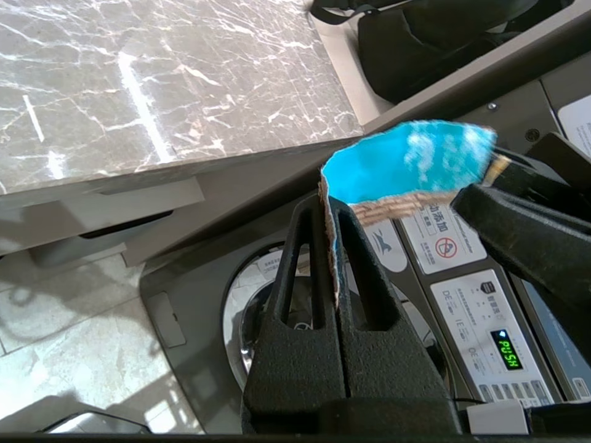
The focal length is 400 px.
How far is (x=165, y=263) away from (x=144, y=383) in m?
0.354

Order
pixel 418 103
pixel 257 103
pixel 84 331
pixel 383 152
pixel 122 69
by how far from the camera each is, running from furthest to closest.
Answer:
pixel 84 331 > pixel 418 103 > pixel 257 103 > pixel 122 69 > pixel 383 152

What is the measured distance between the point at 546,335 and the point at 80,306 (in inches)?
41.45

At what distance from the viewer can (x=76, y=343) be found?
1.016 metres

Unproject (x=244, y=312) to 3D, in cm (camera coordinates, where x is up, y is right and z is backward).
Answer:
(-21.3, -11.9, -92.4)

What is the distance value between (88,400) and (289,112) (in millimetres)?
931

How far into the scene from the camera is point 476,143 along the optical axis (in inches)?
5.08

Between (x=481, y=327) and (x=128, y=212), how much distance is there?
0.659 meters

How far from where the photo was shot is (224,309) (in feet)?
3.150

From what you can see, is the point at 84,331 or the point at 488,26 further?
the point at 84,331

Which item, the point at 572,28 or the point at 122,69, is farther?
the point at 572,28

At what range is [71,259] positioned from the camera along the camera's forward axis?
104.5 cm

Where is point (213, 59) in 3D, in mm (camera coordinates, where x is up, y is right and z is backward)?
(183, -93, -452)

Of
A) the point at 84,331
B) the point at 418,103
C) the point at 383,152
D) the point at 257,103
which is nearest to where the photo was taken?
the point at 383,152

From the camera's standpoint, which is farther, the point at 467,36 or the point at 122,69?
the point at 467,36

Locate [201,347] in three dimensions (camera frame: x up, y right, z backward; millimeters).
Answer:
(-346, -257, -1080)

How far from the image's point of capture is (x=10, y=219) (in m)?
0.612

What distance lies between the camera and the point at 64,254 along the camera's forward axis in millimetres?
937

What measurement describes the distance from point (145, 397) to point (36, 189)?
1029mm

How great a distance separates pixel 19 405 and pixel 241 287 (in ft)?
1.906

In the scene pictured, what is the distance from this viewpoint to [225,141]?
0.419m

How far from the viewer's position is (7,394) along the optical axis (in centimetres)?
88.1

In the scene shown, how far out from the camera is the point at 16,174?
0.855ft
